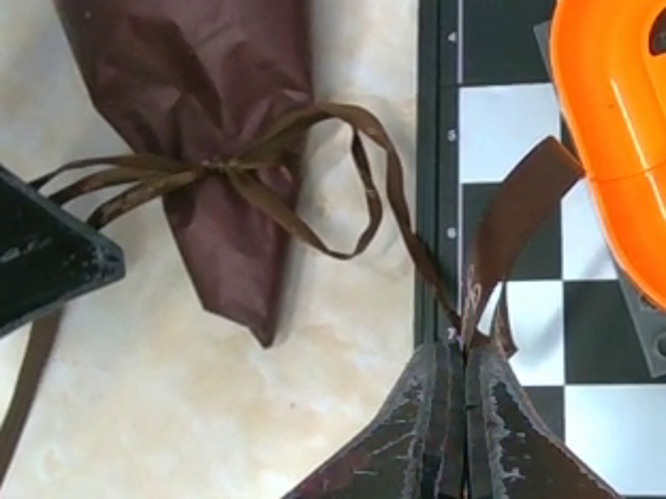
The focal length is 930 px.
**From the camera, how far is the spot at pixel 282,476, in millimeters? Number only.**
348

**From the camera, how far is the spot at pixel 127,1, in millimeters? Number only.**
341

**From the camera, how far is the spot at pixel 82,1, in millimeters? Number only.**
350

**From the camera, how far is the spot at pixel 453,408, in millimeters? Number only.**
111

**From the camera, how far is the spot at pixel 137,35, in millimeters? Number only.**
347

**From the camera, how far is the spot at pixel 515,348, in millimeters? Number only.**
308

